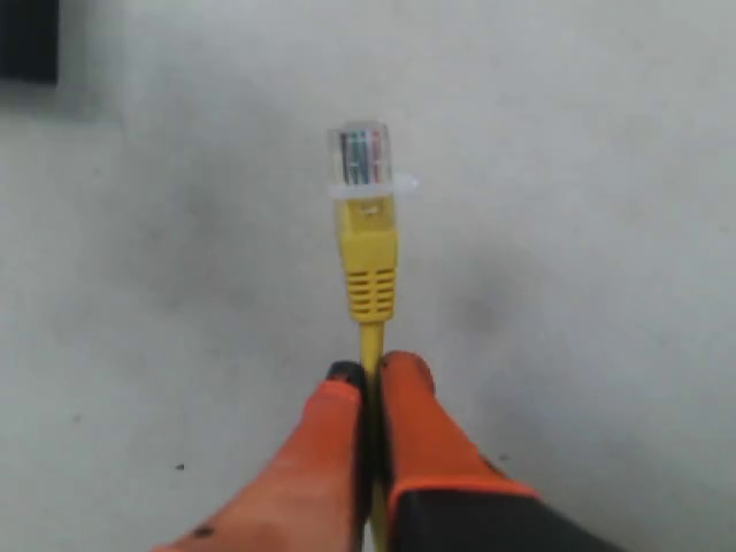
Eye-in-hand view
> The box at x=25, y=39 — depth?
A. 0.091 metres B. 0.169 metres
B.
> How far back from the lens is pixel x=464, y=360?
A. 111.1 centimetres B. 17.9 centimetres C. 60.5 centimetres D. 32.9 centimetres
B.
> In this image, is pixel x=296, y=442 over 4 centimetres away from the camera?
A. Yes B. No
A.
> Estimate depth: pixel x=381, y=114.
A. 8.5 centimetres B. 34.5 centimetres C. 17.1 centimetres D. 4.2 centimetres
C.
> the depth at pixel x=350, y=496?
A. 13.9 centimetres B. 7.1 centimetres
B.
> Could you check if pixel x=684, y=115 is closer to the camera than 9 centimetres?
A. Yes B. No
B.
